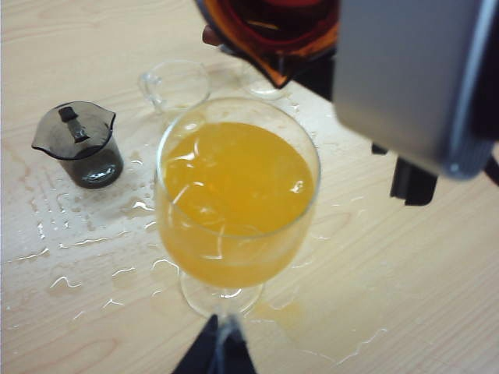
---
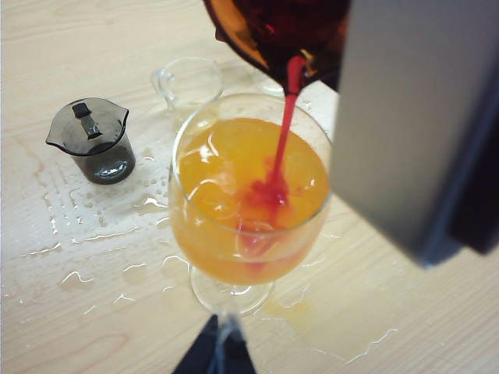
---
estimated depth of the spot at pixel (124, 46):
42.0 cm
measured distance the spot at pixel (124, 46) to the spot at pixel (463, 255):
43.4 cm
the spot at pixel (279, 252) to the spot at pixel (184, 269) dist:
19.0 cm
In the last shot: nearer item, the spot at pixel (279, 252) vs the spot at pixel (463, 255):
the spot at pixel (279, 252)
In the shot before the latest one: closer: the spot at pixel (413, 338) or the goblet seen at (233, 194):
the goblet seen at (233, 194)
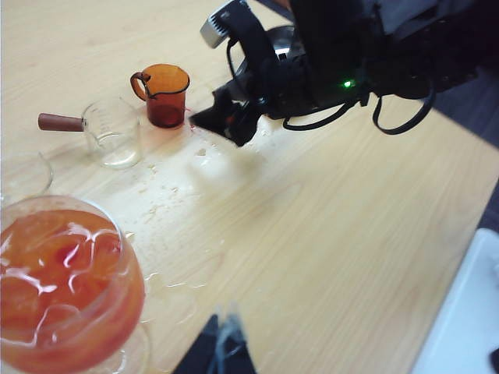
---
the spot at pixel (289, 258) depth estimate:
40.1 cm
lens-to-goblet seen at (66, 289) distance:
16.3 cm
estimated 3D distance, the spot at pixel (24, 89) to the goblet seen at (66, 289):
41.8 cm
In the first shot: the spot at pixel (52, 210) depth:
32.4 cm
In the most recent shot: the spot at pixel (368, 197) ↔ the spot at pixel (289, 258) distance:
15.5 cm
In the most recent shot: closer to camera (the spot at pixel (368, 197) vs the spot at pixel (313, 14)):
the spot at pixel (313, 14)
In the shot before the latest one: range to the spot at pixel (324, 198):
14.6 cm
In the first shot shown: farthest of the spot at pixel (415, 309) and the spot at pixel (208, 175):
the spot at pixel (415, 309)
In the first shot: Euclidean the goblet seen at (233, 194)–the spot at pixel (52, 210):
24.7 cm
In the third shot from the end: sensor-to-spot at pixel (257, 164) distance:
15.7 cm
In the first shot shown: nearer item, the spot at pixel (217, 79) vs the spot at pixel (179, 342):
the spot at pixel (179, 342)
